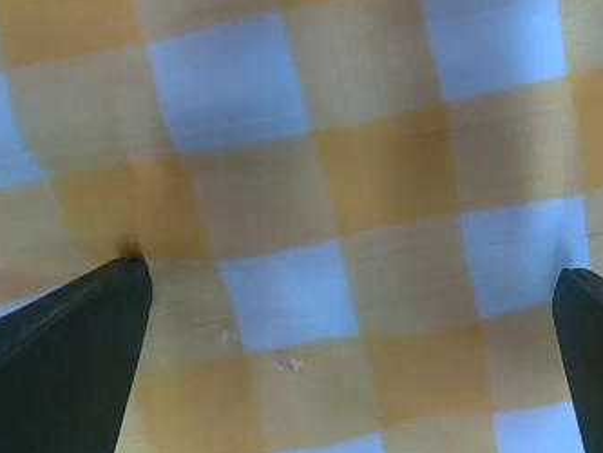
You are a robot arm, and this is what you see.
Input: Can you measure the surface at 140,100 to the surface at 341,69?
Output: 4.1 centimetres
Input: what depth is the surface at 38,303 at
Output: 11.8 centimetres
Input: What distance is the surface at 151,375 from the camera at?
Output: 16.3 centimetres
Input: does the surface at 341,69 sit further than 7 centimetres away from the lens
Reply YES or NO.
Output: YES
